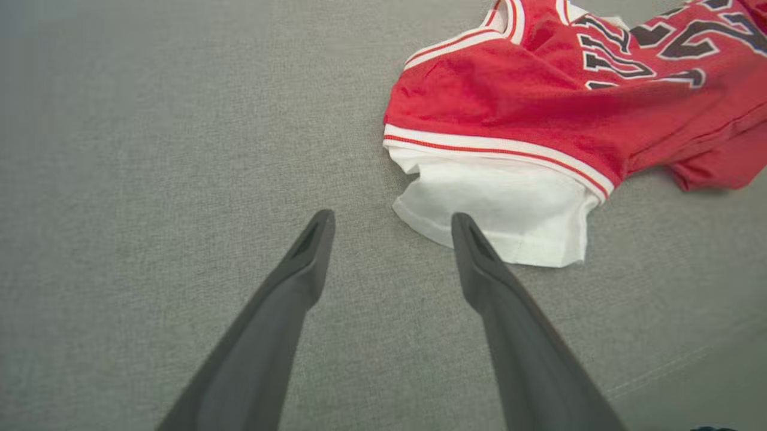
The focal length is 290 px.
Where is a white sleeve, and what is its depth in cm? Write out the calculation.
Position in the image: (503, 209)
Edge pixels: (395, 199), (587, 219)
Size in pixels = sqrt((587 - 395)^2 + (219 - 199)^2) = 193 px
True size ≈ 12.2 cm
Distance = focal length * true size / size in pixels = 290 * 12.2 / 193 = 18.3 cm
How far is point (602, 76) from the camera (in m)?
0.193
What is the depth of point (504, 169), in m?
0.173
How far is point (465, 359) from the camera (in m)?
0.162
